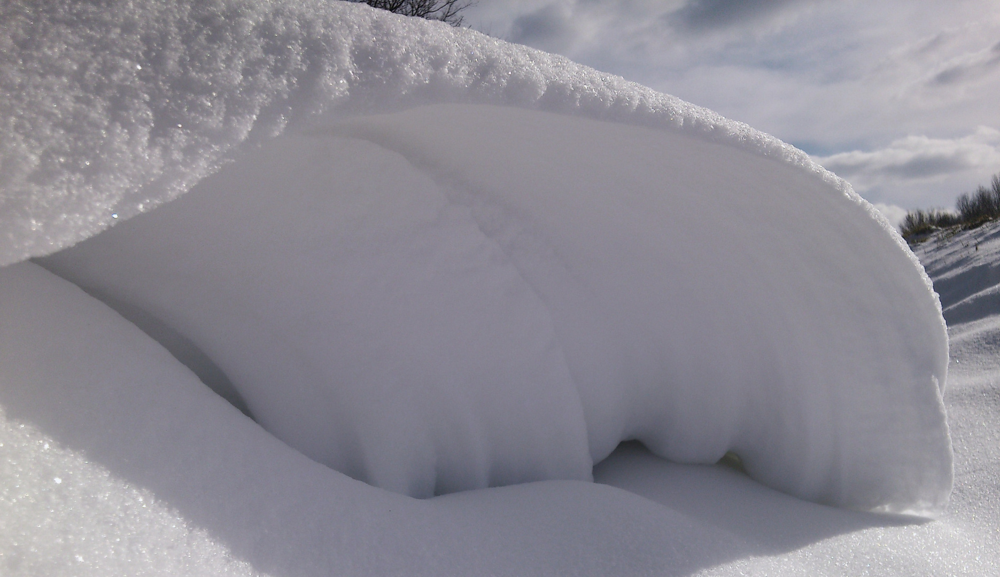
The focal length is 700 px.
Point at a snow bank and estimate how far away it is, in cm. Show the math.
Location: (543, 307)
Endpoints: (46, 258), (942, 363)
Span in the image = sqrt((942 - 46)**2 + (363 - 258)**2) = 902 px
Actual span ~ 130.0 cm
Distance from the camera = focal length * actual span / span in the image = 700 * 130.0 / 902 = 100.9 cm
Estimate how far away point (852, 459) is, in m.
1.11
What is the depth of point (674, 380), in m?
1.14
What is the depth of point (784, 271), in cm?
106.6
